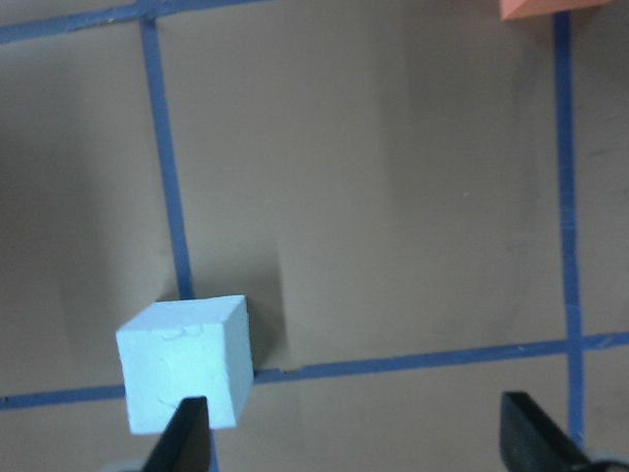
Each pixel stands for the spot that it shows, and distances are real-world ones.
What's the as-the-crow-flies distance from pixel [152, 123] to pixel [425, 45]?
approx 17.2 cm
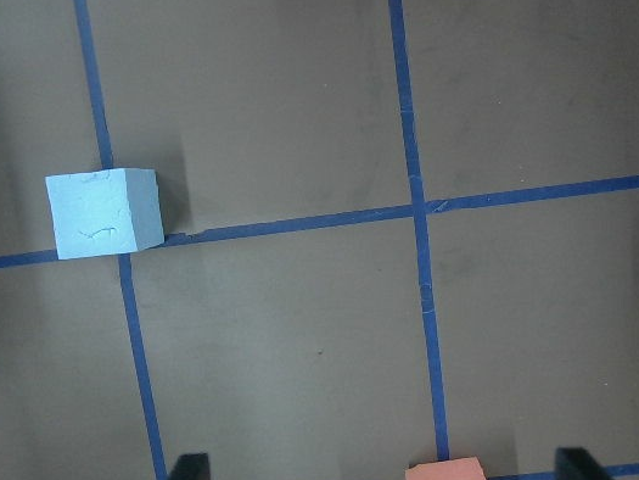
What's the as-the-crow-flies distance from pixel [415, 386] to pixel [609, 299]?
approx 17.3 cm
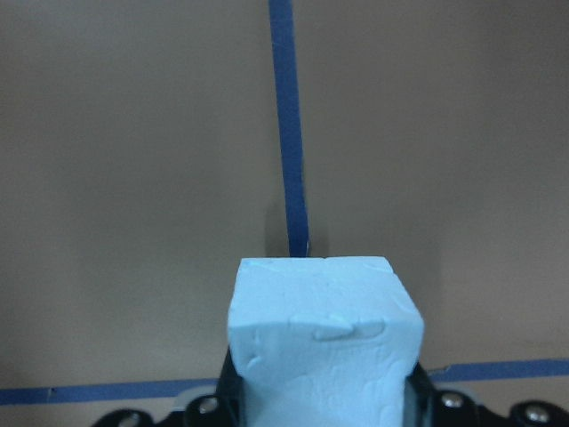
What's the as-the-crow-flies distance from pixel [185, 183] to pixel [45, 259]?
approx 8.3 cm
